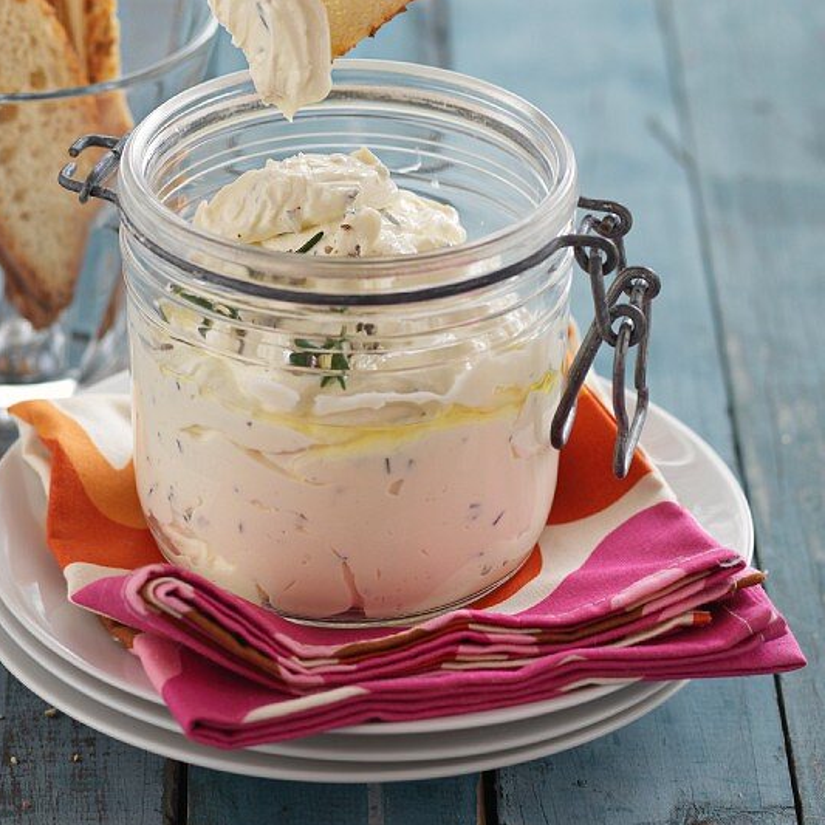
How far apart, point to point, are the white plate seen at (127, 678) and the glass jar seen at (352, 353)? 8.4 cm
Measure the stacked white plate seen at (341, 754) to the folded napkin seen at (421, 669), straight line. 2.4 cm
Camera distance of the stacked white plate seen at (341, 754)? 64.1 cm
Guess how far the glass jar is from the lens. 64.7 cm
